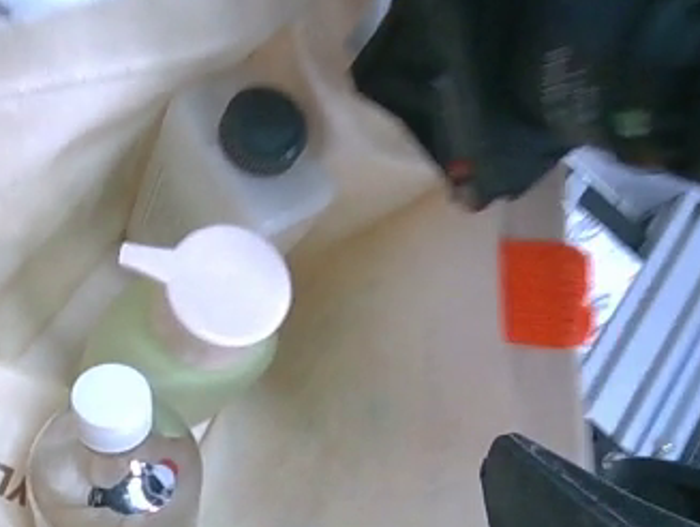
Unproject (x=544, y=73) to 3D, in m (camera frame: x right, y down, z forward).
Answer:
(0.049, -0.048, 0.225)

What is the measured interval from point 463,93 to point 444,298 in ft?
0.419

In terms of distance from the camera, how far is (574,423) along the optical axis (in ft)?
0.976

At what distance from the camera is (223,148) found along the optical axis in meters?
0.343

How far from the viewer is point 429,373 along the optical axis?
1.183 ft

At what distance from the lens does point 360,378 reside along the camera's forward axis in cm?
40.1

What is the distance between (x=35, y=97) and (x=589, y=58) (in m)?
0.168

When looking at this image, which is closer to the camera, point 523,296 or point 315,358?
point 523,296

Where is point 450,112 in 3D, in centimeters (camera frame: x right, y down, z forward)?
(2.8, -4.3, 25.4)

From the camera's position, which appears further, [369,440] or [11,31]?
[369,440]

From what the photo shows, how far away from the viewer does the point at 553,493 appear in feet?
0.390

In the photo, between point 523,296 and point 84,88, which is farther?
point 523,296

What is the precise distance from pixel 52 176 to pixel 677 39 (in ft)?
0.741

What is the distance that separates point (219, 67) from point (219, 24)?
38mm

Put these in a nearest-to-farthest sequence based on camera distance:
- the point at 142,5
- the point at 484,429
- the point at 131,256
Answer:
the point at 142,5 < the point at 131,256 < the point at 484,429

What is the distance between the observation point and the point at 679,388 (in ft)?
1.987

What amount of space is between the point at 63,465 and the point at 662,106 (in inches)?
9.56

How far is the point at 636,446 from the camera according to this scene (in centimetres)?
57.5

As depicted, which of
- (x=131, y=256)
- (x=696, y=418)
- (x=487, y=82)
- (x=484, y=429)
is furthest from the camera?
(x=696, y=418)

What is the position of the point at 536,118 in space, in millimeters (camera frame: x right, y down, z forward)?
(50, -39, 241)

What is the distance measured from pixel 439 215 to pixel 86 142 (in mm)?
146

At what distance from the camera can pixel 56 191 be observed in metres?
0.335

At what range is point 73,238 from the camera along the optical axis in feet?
1.391
